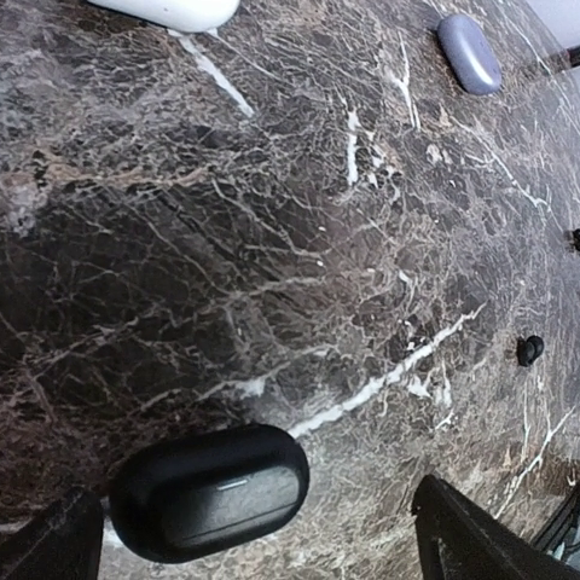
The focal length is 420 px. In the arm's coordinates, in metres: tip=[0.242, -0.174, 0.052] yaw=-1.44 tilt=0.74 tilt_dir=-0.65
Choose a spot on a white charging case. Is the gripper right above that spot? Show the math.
White charging case: pixel (178, 15)
Going straight down, the gripper lands at: (222, 488)
Error right in the image ~ -0.013 m
Error up in the image ~ 0.153 m
Image right, in the arm's axes = (cos(yaw), sin(yaw)) = (cos(-1.44), sin(-1.44)) = (0.130, -0.991)
Image up, in the arm's axes = (-sin(yaw), cos(yaw)) = (0.991, 0.130)
Move = error right * image right + error up * image up = -0.013 * (0.130, -0.991) + 0.153 * (0.991, 0.130) = (0.150, 0.033) m
New position = tip + move = (0.242, -0.174) + (0.150, 0.033) = (0.392, -0.141) m
Length of the move = sqrt(0.150**2 + 0.033**2) = 0.154 m
Lined up (within 0.02 m)? 0.154 >= 0.02, so no
